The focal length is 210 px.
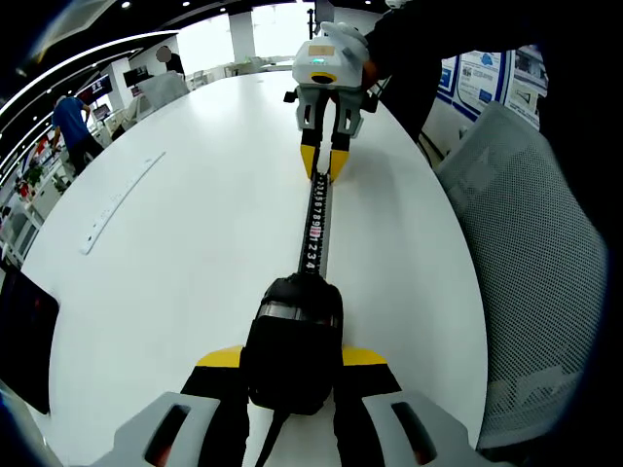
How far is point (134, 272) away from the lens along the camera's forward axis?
0.634 ft

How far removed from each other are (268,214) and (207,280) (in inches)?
4.04

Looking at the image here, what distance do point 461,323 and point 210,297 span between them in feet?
0.836

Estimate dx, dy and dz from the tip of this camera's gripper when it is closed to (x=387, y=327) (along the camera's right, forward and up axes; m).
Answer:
(0.073, 0.046, -0.013)

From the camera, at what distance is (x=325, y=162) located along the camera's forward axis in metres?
0.305

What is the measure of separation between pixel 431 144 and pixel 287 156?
8.493 ft

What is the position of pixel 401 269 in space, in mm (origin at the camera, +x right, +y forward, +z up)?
(104, 195, -24)

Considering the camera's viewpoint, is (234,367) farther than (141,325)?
No

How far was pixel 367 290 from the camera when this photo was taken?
18.3cm

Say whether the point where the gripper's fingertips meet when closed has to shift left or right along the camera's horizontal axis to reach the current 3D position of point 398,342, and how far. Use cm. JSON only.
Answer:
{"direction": "right", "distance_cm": 8.2}

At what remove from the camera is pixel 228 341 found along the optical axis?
6.16 inches

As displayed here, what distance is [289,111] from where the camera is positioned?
0.476m

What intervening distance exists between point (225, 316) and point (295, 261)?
0.085m

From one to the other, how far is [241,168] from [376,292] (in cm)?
26.1

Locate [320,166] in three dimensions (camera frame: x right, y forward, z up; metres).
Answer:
(0.030, 0.298, 0.121)

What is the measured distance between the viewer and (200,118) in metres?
0.511

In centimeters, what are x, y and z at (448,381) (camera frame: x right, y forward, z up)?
(13.6, 12.3, -12.5)

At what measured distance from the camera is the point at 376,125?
0.425 meters

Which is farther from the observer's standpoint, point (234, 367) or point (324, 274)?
point (324, 274)

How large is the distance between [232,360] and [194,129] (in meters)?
0.581

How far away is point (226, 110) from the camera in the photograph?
0.530 metres

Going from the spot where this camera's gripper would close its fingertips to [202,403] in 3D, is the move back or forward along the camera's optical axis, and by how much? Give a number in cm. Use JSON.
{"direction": "back", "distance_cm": 6.5}

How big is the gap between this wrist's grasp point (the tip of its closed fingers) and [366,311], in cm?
7.8

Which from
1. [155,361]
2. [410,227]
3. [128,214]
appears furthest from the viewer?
[128,214]

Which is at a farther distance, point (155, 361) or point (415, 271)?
point (415, 271)

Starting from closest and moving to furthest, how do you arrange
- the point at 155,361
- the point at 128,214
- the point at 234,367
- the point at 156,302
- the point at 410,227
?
the point at 234,367, the point at 155,361, the point at 156,302, the point at 410,227, the point at 128,214

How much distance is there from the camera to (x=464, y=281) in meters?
0.182
